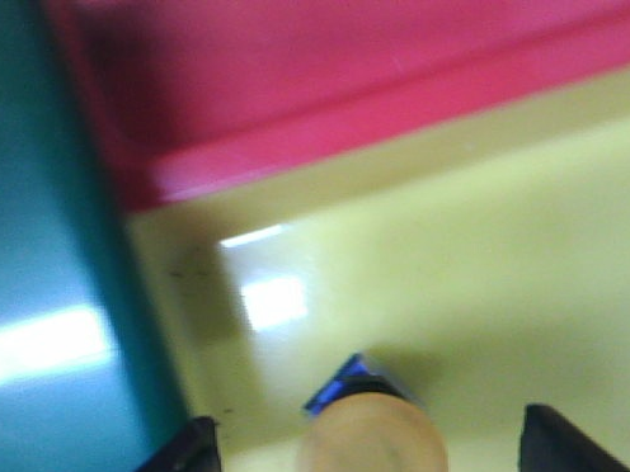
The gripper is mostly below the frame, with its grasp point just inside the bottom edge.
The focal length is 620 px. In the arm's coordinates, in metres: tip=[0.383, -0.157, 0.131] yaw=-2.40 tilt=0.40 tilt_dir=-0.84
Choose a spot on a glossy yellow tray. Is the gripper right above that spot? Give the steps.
Glossy yellow tray: at (563, 248)
Going straight down, the gripper lands at: (379, 424)
Error right in the image ≈ 0.069 m
Error up in the image ≈ 0.050 m
Image right, in the arm's axes = (cos(yaw), sin(yaw)) = (cos(-2.40), sin(-2.40)) = (-0.737, -0.675)
Image up, in the arm's axes = (-sin(yaw), cos(yaw)) = (0.675, -0.737)
Move = error right × image right + error up × image up = 0.069 × (-0.737, -0.675) + 0.050 × (0.675, -0.737) = (-0.017, -0.083) m
New position = tip + move = (0.383, -0.157) + (-0.017, -0.083) = (0.366, -0.240) m
Distance to move = √((-0.017)² + (-0.083)²) = 0.085 m
Lined up (within 0.02 m)? 0.085 ≥ 0.02, so no
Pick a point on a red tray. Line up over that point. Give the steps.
Red tray: at (210, 95)
Going straight down, the gripper lands at: (379, 424)
Error right in the image ≈ -0.056 m
Error up in the image ≈ 0.106 m
Image right, in the arm's axes = (cos(yaw), sin(yaw)) = (cos(-2.40), sin(-2.40)) = (-0.737, -0.675)
Image up, in the arm's axes = (-sin(yaw), cos(yaw)) = (0.675, -0.737)
Move = error right × image right + error up × image up = -0.056 × (-0.737, -0.675) + 0.106 × (0.675, -0.737) = (0.113, -0.040) m
New position = tip + move = (0.383, -0.157) + (0.113, -0.040) = (0.496, -0.197) m
Distance to move = √(0.113² + (-0.040)²) = 0.120 m
Already lined up (within 0.02 m)? 0.120 ≥ 0.02, so no
